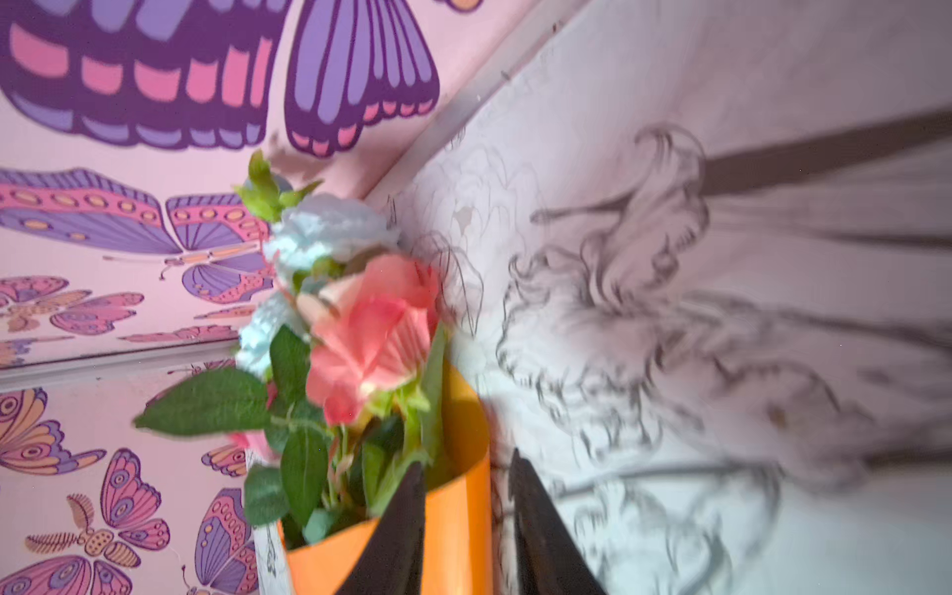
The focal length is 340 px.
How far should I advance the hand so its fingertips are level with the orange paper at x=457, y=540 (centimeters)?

1.7 cm

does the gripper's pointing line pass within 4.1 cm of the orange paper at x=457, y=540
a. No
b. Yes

a

